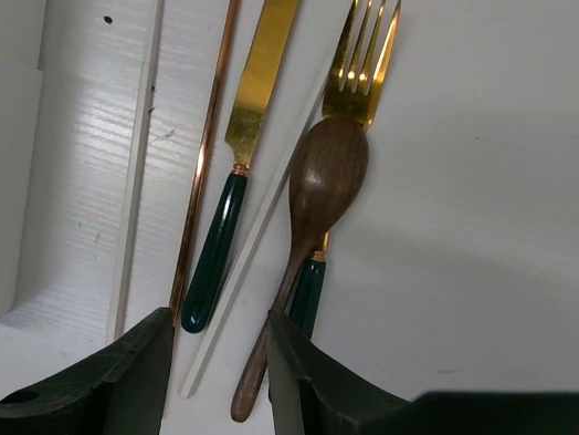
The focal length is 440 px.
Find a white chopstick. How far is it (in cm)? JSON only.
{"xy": [309, 110], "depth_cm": 19.2}
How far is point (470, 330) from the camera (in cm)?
21.3
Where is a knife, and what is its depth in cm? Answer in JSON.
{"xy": [259, 78], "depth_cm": 19.2}
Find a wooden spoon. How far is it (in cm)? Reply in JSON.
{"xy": [329, 166], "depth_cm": 18.6}
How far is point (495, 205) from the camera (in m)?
0.198
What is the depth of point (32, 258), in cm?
22.6
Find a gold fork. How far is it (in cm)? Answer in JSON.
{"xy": [354, 85], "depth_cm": 18.8}
